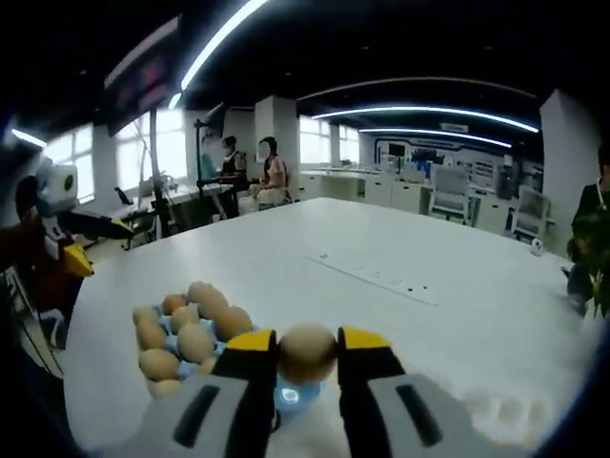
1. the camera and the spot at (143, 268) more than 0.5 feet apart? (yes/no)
Yes.
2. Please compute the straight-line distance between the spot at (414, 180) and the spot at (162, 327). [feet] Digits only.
8.9
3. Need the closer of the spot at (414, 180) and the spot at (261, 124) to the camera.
spot at (414, 180)
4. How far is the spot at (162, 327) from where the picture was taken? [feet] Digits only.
0.6
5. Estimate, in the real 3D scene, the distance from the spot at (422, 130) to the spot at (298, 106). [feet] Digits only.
12.6
